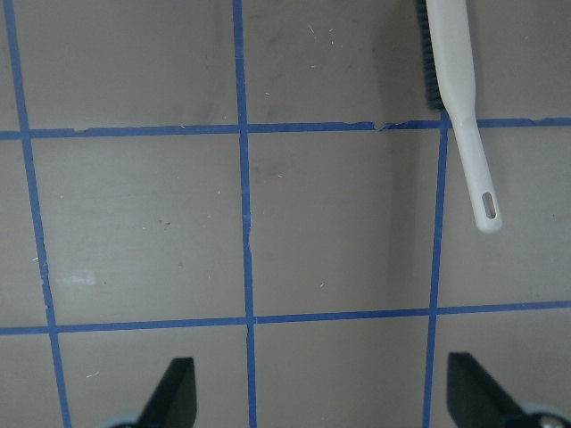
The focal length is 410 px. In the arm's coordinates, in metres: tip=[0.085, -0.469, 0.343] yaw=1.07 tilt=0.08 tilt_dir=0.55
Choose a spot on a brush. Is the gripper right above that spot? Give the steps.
Brush: pixel (442, 18)
Going straight down, the gripper lands at: (280, 223)
Error right in the image ~ 0.170 m
Error up in the image ~ 0.215 m
Image right, in the arm's axes = (cos(yaw), sin(yaw)) = (cos(1.07), sin(1.07)) = (0.480, 0.877)
Image up, in the arm's axes = (-sin(yaw), cos(yaw)) = (-0.877, 0.480)
Move = error right * image right + error up * image up = 0.170 * (0.480, 0.877) + 0.215 * (-0.877, 0.480) = (-0.107, 0.252) m
Target = tip + move = (0.085, -0.469) + (-0.107, 0.252) = (-0.022, -0.217) m
Length of the move = sqrt((-0.107)**2 + 0.252**2) = 0.274 m
Lined up (within 0.02 m)? 0.274 >= 0.02, so no
